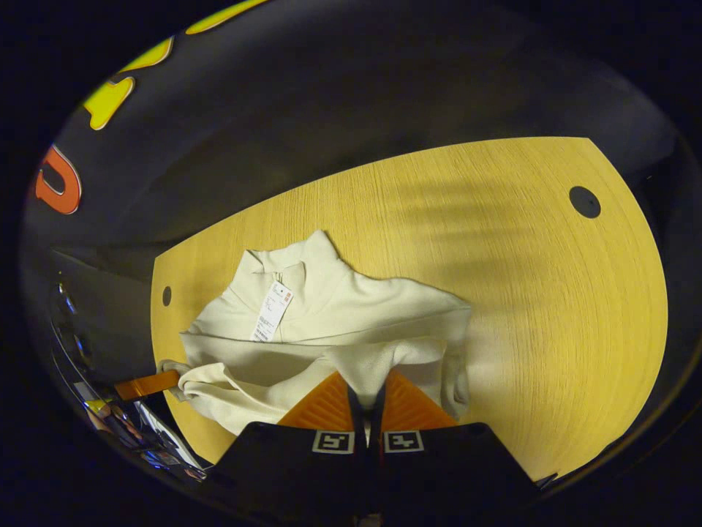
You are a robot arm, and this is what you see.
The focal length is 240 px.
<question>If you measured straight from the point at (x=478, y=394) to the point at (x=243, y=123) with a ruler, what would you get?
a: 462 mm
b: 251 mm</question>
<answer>a</answer>
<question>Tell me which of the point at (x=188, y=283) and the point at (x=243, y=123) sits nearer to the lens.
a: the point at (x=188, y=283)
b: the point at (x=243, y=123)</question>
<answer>b</answer>
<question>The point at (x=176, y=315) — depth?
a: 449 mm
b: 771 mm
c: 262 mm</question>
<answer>a</answer>
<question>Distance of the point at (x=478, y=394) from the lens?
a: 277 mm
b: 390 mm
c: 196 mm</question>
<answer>c</answer>
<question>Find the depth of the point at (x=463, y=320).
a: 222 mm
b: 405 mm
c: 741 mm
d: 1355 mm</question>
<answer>a</answer>
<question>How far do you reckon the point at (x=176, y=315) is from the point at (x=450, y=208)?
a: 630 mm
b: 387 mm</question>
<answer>a</answer>
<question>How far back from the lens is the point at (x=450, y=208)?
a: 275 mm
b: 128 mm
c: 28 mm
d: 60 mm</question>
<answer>a</answer>
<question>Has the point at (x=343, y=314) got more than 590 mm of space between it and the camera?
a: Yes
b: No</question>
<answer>b</answer>
